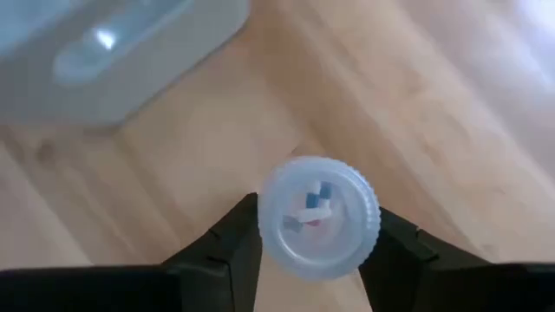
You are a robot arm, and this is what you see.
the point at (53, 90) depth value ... 0.157 m
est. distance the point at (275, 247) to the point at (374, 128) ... 0.111 m
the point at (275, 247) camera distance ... 0.072 m
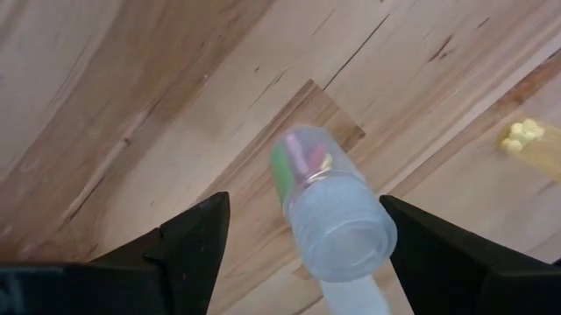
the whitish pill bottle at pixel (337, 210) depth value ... 0.080 m
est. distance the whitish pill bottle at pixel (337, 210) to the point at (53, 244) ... 0.131 m
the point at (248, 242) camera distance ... 0.154 m
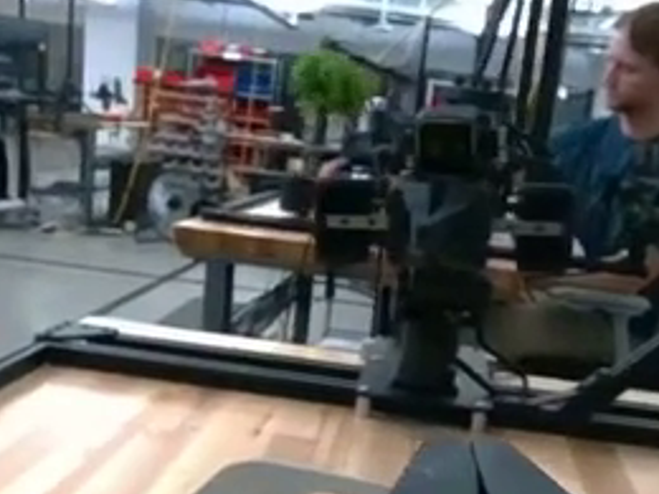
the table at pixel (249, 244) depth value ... 1.671 m
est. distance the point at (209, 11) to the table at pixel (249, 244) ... 3.814 m
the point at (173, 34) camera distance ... 5.224 m
